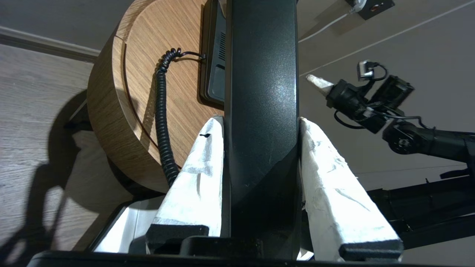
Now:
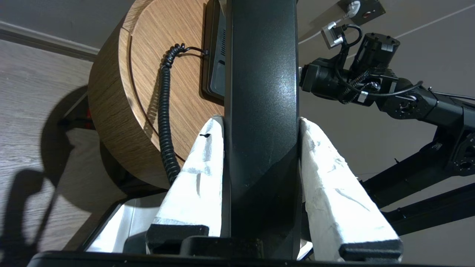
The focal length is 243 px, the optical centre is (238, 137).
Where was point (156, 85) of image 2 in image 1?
[152, 92]
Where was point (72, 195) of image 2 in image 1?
[80, 197]
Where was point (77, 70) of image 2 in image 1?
[82, 72]
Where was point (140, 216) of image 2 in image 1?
[145, 218]
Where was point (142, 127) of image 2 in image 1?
[138, 136]
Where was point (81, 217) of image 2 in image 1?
[89, 218]
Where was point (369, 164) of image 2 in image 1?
[377, 162]
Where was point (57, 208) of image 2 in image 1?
[66, 209]
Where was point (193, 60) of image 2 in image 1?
[190, 65]
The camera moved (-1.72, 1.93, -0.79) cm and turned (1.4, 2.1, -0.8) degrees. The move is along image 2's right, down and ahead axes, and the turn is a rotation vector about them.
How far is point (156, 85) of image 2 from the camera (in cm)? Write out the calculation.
Match in image 1: (152, 92)
Lens distortion: small
With the camera's turn undone = (152, 92) rotated by (-1.4, -2.1, 0.8) degrees = (143, 96)
Shift in x = 143 − 156 = -13 px
Pixels from centre = 143 − 238 = -95 px
Depth = (focal length × move right − pixels from centre × move ahead) / shift = (243 × (-1.72) − (-95) × (-0.79)) / (-13) = (-417.96 − 75.05) / (-13) = -493.01 / (-13) = 37.9 cm
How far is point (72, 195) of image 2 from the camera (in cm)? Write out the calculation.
Match in image 1: (80, 197)
Lens distortion: small
With the camera's turn undone = (80, 197) rotated by (-1.4, -2.1, 0.8) degrees = (65, 203)
Shift in y = 203 − 195 = 8 px, too small to triangulate
Depth by eye ≈ 74.9 cm
